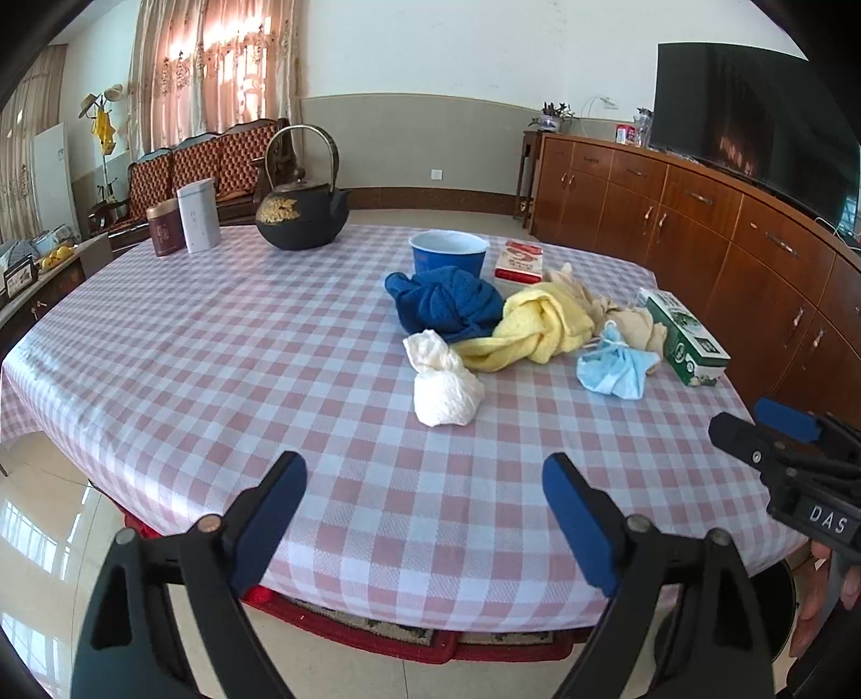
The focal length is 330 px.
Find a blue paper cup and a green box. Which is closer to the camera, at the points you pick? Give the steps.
Blue paper cup: pixel (431, 256), depth ≈ 31.2 cm
Green box: pixel (694, 355), depth ≈ 22.6 cm
Comparison: 22.6 < 31.2
Closer to the camera: green box
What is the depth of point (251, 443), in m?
0.184
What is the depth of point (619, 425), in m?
0.206
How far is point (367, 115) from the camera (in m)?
1.922
